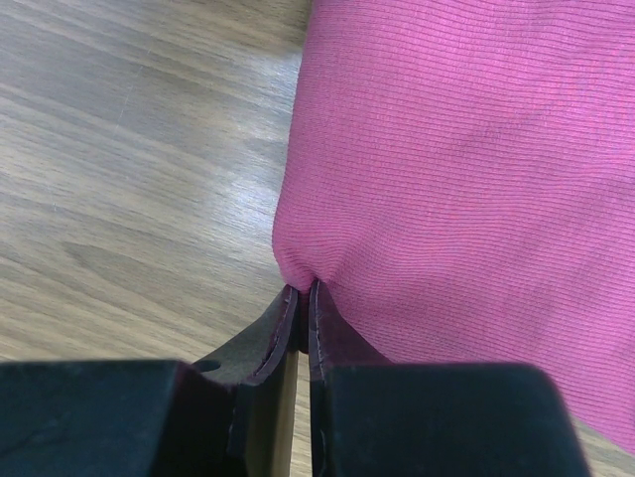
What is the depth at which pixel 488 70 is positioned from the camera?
0.129m

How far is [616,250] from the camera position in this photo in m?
0.143

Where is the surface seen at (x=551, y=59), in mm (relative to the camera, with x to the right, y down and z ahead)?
(76, -60, 127)

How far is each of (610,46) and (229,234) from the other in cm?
14.5

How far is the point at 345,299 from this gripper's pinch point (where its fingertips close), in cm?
1.6

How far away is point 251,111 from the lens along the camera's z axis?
0.139m

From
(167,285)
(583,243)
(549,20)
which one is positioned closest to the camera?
(549,20)

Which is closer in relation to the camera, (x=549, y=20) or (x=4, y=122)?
(x=549, y=20)

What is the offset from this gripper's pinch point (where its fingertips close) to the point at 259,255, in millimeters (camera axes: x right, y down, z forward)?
(-19, -13, 7)

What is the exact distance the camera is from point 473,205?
14.3 cm

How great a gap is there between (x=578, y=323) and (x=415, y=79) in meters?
0.112

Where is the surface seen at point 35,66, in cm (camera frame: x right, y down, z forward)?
(-10.4, -6.4, 14.2)

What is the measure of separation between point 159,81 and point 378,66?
77mm

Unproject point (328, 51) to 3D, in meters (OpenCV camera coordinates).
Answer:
(0.003, -0.062, 0.128)

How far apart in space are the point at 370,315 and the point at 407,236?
1.36 inches

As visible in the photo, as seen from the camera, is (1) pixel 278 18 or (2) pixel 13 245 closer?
(1) pixel 278 18

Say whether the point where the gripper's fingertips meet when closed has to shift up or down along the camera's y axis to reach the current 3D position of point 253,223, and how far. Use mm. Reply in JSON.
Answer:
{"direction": "up", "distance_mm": 26}

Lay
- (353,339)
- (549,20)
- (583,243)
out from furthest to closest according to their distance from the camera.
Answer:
(583,243) → (549,20) → (353,339)

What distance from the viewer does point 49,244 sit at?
0.538 feet

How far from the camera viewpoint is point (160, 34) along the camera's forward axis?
13.4 centimetres

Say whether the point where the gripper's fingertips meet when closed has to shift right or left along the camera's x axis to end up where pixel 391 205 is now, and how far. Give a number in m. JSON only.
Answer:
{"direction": "right", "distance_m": 0.031}

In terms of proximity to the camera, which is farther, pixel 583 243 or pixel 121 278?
pixel 121 278

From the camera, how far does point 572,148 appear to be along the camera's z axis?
0.444ft

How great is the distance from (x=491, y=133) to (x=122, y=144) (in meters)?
0.135

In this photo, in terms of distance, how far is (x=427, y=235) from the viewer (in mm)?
146

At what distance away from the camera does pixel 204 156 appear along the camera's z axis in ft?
0.479

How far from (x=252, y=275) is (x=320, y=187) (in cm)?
4.7
